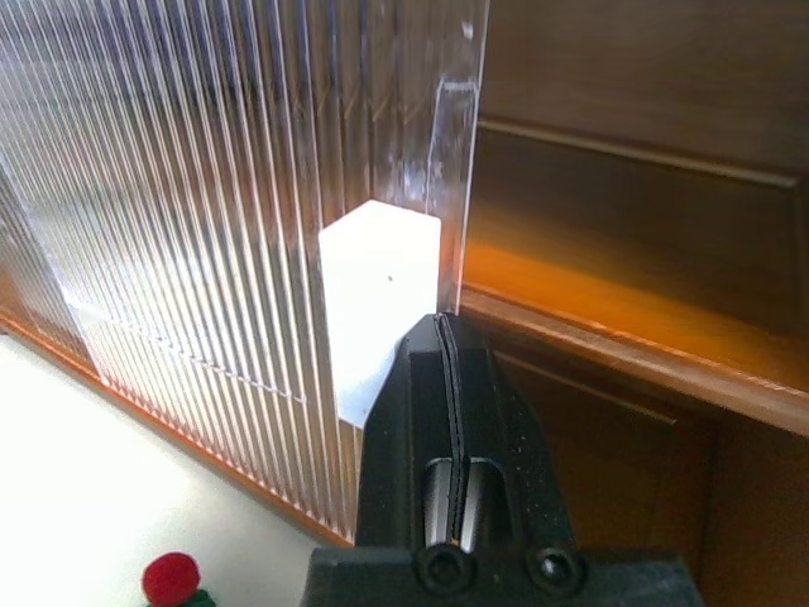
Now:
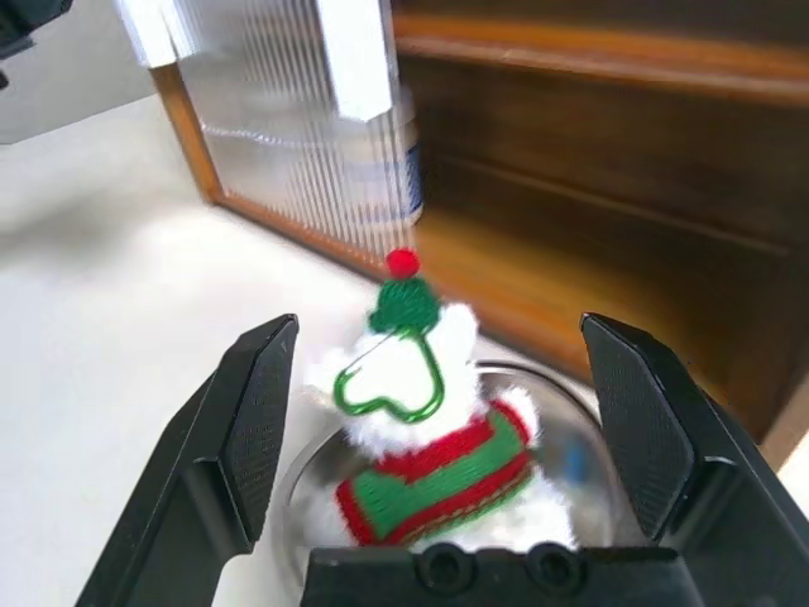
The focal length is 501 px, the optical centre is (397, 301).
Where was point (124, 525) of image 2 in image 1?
on the gripper
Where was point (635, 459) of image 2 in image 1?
on the gripper
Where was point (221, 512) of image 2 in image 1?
on the gripper
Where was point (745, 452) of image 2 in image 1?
on the gripper
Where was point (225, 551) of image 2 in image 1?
on the gripper
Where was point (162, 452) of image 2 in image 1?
on the gripper
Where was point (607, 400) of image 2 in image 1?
on the gripper
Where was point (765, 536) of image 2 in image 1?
on the gripper
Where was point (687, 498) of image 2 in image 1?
on the gripper
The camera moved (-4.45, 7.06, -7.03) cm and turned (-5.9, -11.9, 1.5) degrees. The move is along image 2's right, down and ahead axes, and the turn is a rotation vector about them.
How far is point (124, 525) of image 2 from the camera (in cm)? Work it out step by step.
In image 1: it moves with the camera, so can't triangulate
Depth ≈ 6.1 cm
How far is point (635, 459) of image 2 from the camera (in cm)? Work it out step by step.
In image 1: it moves with the camera, so can't triangulate
Depth ≈ 8.3 cm
